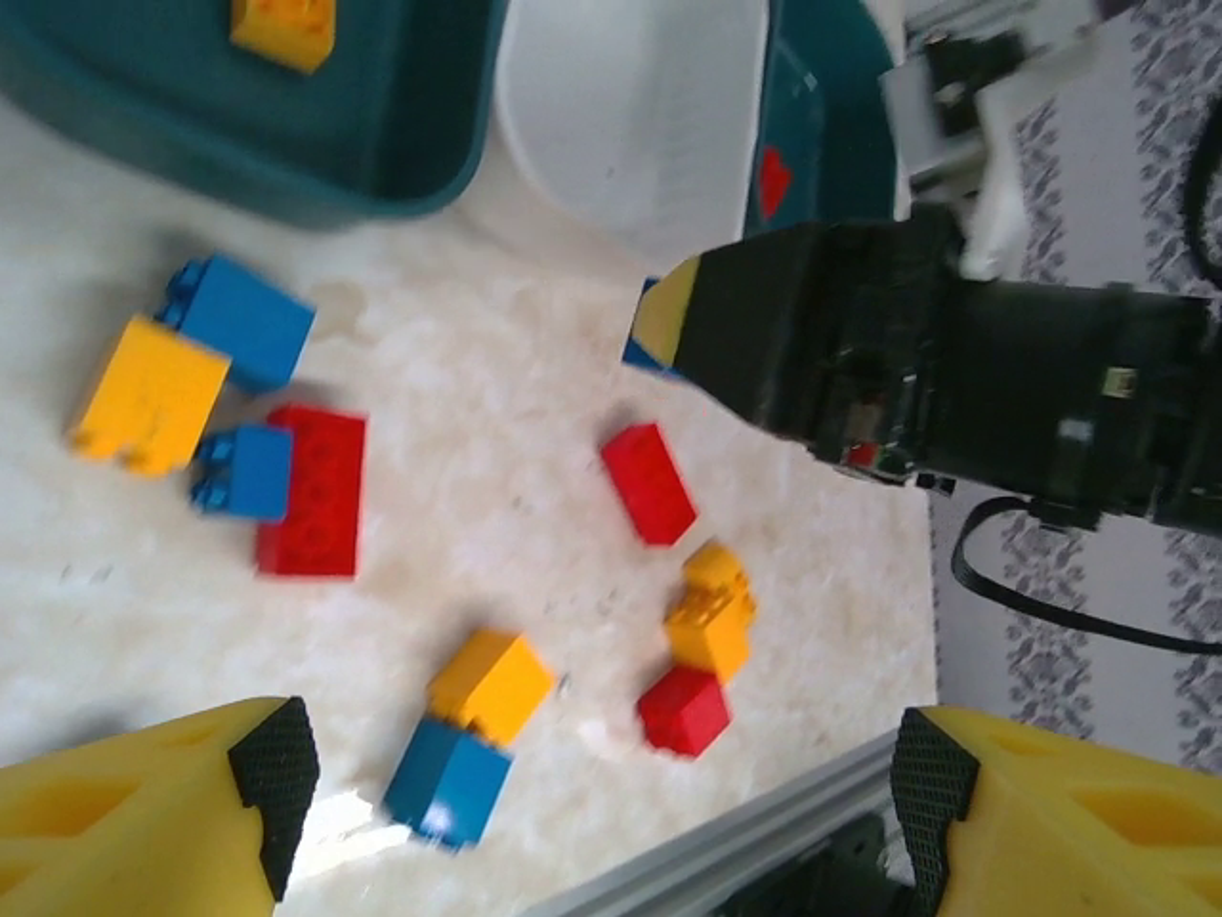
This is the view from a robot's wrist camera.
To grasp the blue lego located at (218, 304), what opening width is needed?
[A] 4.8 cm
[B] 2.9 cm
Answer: [B]
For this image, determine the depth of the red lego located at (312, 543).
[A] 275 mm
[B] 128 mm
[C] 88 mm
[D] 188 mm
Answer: [A]
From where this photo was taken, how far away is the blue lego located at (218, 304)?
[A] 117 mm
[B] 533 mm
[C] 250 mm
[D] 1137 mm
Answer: [C]
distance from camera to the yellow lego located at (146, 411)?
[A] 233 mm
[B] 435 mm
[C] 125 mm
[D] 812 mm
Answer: [A]
